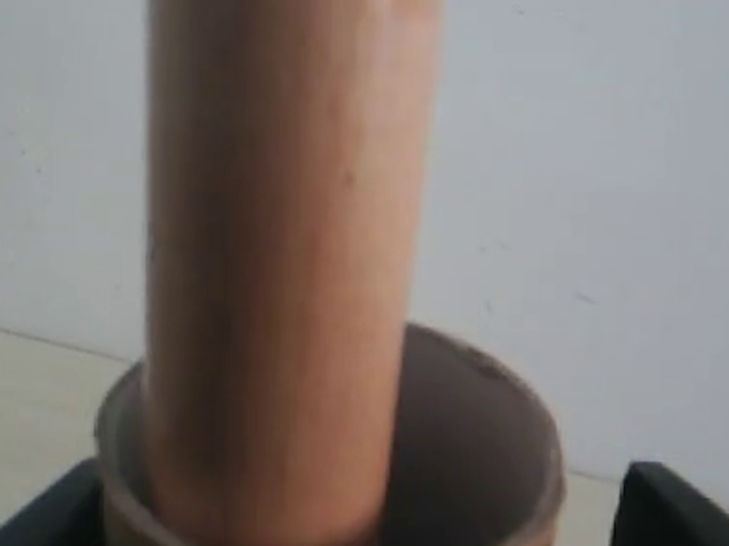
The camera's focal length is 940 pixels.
Prompt: How far back from the lens is the spot at (637, 477)? Round it.
Response: About 11 cm.

Prompt: I'd like the distance from the camera to the spot at (726, 479). Round it.
Response: About 50 cm.

Prompt: How far does the camera sit from the spot at (540, 73)? Round it.
Response: About 43 cm.

